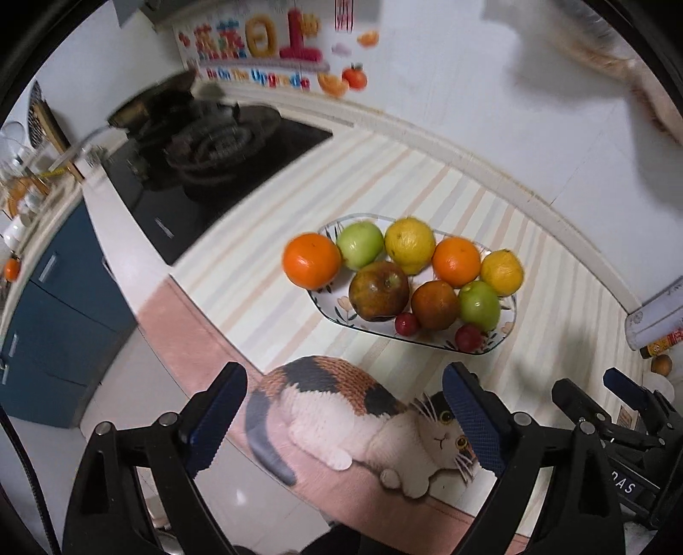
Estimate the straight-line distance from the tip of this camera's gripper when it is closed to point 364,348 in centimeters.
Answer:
17.0

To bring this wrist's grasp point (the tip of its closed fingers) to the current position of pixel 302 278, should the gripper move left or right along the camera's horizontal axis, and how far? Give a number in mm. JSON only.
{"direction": "left", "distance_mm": 42}

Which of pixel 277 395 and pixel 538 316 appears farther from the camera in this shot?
pixel 538 316

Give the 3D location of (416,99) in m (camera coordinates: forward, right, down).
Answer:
(0.372, 0.133, -0.348)

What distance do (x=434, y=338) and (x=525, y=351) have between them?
14.9cm

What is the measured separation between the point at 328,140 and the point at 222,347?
0.424 meters

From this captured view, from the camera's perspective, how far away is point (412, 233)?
0.936 ft

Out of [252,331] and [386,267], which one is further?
[252,331]

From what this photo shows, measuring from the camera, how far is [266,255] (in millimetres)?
348

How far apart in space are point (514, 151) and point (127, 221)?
73.5 centimetres

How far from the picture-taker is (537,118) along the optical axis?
0.827ft

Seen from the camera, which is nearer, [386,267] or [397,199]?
[386,267]

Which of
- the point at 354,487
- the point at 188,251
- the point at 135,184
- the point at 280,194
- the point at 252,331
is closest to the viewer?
the point at 354,487

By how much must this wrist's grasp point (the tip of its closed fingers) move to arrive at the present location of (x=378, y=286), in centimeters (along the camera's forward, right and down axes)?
(12.8, 3.5, -3.8)

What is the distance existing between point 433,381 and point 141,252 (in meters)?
0.491

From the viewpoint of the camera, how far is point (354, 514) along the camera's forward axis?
0.695ft

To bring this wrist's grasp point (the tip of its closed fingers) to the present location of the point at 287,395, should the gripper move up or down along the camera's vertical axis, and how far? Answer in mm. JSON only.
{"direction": "down", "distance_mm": 83}

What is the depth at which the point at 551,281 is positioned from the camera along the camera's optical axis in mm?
336

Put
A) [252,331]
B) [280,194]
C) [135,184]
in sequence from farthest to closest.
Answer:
[135,184], [280,194], [252,331]

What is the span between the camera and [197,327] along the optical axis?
30.3cm

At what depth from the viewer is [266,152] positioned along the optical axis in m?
0.445

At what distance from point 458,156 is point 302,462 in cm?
53.2

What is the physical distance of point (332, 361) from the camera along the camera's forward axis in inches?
11.39

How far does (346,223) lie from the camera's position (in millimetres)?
341

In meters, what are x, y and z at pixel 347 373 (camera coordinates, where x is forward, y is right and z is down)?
(0.284, 0.004, 0.093)

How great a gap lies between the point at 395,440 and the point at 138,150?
2.968 ft

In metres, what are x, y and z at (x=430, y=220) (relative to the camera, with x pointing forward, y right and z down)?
(0.377, 0.134, -0.106)
